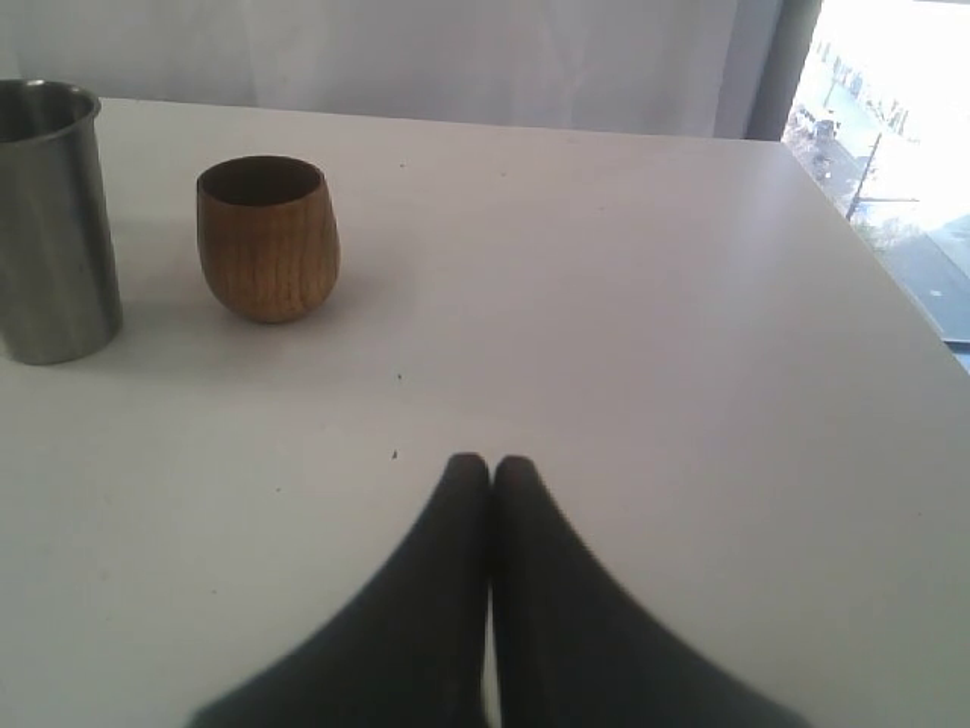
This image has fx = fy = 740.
<question>The brown wooden cup less wide than 4.2 inches?</question>
<answer>Yep</answer>
<question>Do you think the steel tumbler or the brown wooden cup is closer to the camera?</question>
<answer>The steel tumbler.</answer>
